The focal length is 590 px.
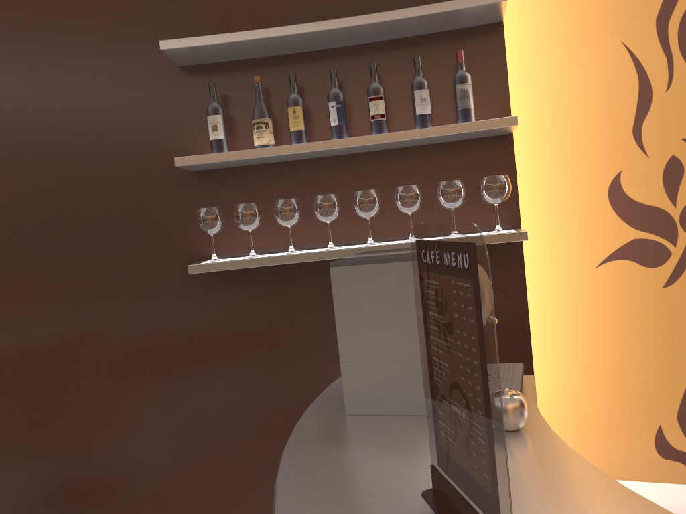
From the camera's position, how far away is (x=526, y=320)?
2.46m

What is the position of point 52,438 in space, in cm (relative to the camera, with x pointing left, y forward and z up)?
(125, 256, -78)

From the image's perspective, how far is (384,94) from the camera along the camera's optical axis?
235 centimetres

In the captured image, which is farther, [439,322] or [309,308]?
[309,308]

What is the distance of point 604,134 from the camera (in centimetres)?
299

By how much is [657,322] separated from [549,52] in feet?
4.85

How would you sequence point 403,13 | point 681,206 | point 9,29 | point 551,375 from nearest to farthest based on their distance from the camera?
1. point 403,13
2. point 9,29
3. point 681,206
4. point 551,375

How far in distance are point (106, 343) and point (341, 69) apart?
1.55 metres

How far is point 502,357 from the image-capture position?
2492 millimetres

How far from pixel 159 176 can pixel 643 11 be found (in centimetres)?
241

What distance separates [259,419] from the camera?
8.61ft

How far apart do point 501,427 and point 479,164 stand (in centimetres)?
191

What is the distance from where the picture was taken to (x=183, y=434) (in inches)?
103

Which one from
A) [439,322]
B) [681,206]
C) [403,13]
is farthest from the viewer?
[681,206]

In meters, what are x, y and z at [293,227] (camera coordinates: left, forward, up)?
(0.21, 2.56, 0.13)

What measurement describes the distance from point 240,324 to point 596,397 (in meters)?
1.91

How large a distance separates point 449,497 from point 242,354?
1.85 meters

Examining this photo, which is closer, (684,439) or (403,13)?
(403,13)

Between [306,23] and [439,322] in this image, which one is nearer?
[439,322]

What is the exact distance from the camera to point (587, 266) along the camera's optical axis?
308cm

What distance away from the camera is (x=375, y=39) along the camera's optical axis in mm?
2440

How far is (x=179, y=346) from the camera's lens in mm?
2594

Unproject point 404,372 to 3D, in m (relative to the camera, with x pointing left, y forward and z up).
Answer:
(-0.13, 1.26, -0.24)
